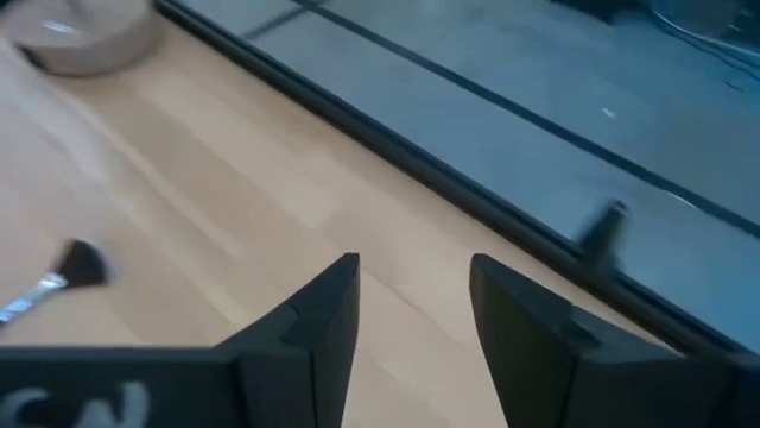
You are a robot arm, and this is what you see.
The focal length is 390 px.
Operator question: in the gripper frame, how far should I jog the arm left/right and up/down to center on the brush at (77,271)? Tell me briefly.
Move 9.2 inches to the left and 3.3 inches down.
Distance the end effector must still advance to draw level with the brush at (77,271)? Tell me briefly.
6.1 inches in the pointing direction.
